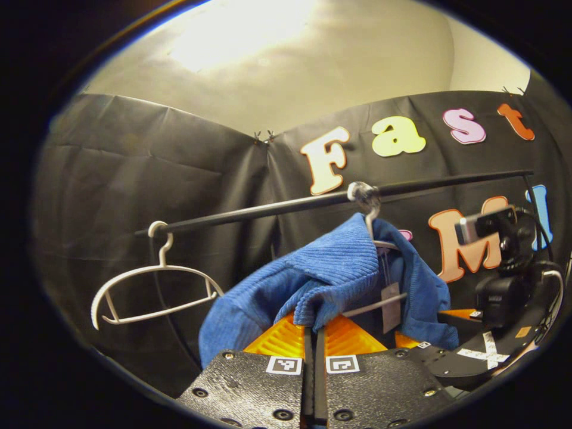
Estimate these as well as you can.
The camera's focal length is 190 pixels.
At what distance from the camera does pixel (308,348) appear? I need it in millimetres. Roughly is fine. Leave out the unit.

81

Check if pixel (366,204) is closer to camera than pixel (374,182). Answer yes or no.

Yes

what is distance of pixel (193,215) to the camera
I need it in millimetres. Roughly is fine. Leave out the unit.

648

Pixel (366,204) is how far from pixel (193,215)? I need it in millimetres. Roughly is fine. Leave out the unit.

617

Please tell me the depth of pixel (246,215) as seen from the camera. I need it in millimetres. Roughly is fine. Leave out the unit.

256

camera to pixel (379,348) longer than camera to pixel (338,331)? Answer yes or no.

No

